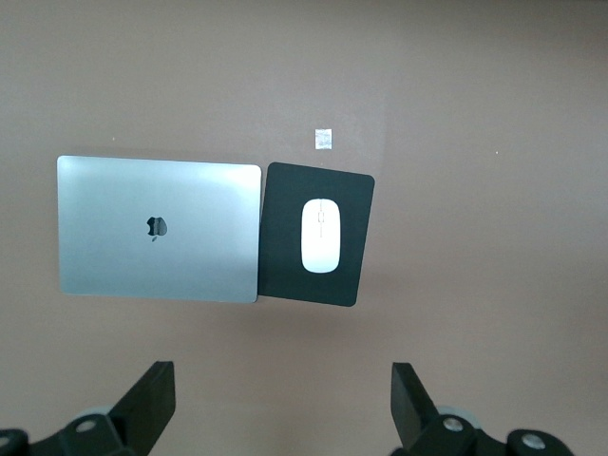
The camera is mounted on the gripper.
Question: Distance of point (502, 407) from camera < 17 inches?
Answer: nope

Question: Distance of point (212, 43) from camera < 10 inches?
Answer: nope

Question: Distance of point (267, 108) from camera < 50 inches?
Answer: yep

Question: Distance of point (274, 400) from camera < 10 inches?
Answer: nope

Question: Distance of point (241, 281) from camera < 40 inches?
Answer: yep

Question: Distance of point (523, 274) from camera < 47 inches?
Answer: yep

